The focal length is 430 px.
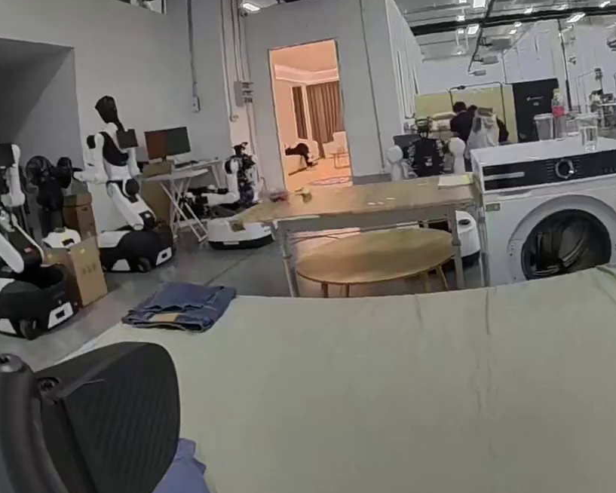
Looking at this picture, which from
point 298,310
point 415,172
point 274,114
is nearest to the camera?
point 298,310

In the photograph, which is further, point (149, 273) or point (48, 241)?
point (149, 273)

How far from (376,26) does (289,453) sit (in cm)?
634.2

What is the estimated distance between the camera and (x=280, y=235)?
1968mm

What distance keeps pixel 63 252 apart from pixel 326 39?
16.189 ft

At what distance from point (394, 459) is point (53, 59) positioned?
558.9cm

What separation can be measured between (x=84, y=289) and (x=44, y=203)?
5.625 ft

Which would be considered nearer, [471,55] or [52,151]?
[52,151]

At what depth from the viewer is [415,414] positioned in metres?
0.663

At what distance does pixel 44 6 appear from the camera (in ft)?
12.526

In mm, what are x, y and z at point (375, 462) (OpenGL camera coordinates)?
(79, -316, -581)

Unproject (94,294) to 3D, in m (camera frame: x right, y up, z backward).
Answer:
(-1.617, -0.429, -3.092)

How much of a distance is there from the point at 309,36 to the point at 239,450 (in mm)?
6470

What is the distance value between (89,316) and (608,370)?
2996mm

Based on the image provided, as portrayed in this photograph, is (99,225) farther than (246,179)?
Yes

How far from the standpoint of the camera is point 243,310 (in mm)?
1214

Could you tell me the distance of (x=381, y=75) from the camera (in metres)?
5.946

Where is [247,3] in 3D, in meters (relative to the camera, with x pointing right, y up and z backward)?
(-1.154, 3.864, -6.263)

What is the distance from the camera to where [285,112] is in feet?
22.302

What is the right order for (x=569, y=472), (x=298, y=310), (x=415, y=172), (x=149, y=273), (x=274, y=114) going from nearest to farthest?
(x=569, y=472) < (x=298, y=310) < (x=415, y=172) < (x=149, y=273) < (x=274, y=114)

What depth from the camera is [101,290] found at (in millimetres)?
3167

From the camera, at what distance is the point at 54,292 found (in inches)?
102.17

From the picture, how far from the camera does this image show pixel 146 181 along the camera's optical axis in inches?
175.90
